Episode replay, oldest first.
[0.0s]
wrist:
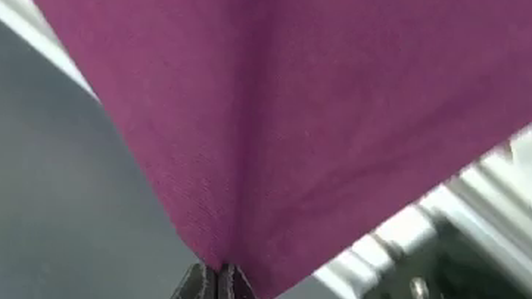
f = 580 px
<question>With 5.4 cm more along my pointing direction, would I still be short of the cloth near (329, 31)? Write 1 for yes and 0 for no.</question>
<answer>1</answer>
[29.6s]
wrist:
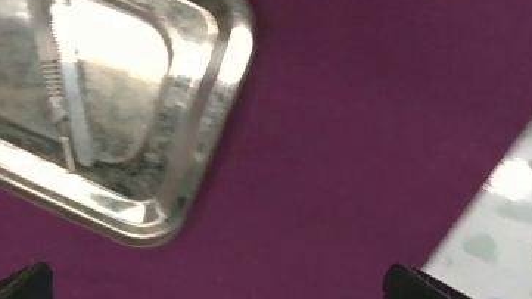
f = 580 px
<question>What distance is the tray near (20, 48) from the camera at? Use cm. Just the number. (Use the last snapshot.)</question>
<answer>31.9</answer>
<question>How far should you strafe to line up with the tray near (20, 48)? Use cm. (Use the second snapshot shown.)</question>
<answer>11.1 to the left</answer>
